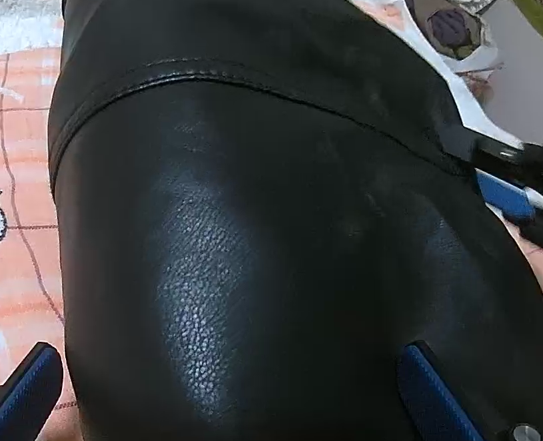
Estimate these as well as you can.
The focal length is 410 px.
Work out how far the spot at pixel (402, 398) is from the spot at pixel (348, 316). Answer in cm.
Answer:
2.8 centimeters
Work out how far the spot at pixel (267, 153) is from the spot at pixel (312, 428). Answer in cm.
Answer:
7.0 centimeters
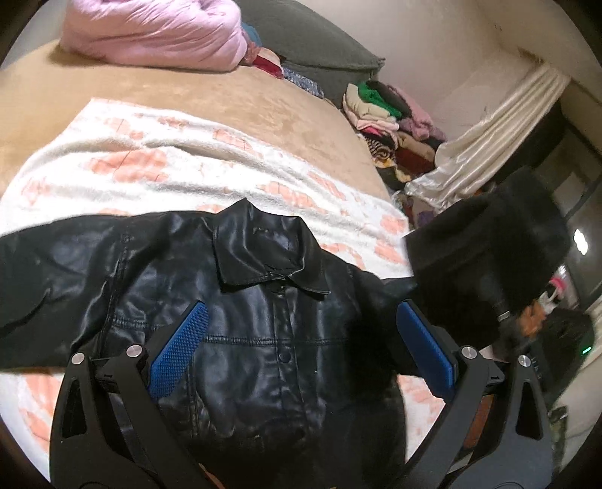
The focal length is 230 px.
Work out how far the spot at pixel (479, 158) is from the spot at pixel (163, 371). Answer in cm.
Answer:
205.0 centimeters
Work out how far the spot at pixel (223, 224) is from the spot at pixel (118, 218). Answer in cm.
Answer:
15.3 centimeters
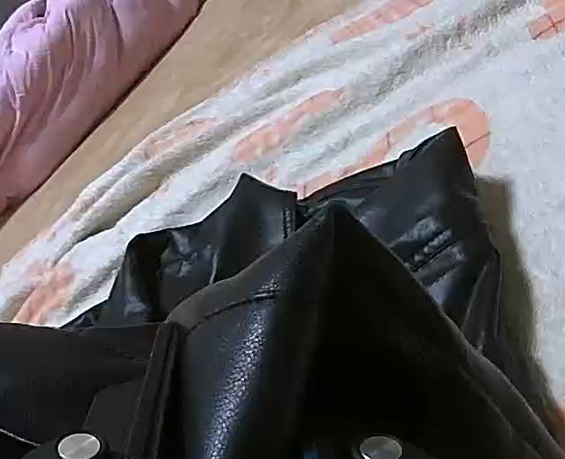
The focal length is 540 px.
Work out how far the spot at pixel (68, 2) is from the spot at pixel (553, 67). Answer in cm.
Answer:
95.8 centimeters
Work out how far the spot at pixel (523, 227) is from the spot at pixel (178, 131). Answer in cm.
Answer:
46.0 centimeters
